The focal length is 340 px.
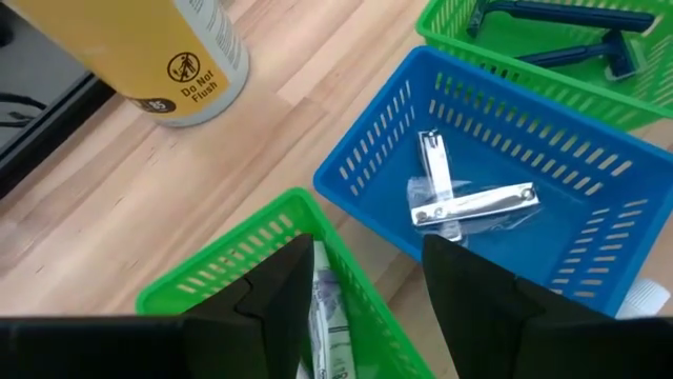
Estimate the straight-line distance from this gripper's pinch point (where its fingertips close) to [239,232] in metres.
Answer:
0.10

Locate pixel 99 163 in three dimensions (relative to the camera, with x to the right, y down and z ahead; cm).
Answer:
(-20.7, -2.5, 29.2)

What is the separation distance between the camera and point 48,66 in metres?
1.42

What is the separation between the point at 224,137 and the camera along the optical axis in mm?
280

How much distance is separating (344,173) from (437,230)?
0.07 meters

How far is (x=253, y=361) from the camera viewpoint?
0.06m

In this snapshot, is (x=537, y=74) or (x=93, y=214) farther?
(x=93, y=214)

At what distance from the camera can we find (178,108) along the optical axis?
26.2 cm

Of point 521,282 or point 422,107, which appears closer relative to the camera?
point 521,282

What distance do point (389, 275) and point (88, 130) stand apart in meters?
0.29

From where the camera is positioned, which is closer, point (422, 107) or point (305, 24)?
point (422, 107)

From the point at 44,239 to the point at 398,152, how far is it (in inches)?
11.52

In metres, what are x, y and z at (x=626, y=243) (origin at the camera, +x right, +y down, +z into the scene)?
(0.137, 0.024, 0.161)

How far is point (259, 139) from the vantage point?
0.899 feet

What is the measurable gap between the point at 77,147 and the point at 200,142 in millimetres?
121

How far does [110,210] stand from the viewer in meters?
0.27

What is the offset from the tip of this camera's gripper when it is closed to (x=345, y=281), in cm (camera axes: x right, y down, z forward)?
(-0.6, 3.6, 10.2)

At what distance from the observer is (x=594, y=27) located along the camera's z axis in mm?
236

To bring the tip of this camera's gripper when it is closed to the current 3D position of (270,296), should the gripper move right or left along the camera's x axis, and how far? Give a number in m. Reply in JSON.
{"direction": "left", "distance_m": 0.024}

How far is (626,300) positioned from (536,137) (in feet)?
0.33

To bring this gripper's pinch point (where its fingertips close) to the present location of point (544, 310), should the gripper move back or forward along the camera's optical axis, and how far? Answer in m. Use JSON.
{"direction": "back", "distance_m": 0.050}

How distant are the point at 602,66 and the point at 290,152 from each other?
23.4cm

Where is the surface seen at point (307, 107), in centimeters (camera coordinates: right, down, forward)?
(-2.6, -6.9, 27.6)

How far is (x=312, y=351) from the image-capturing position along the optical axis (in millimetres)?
192

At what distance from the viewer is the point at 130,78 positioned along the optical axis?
22.6 centimetres

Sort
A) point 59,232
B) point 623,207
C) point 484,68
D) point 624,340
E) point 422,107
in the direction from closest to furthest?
point 624,340 < point 623,207 < point 484,68 < point 422,107 < point 59,232

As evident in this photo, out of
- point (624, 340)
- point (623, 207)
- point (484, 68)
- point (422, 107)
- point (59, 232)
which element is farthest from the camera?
point (59, 232)
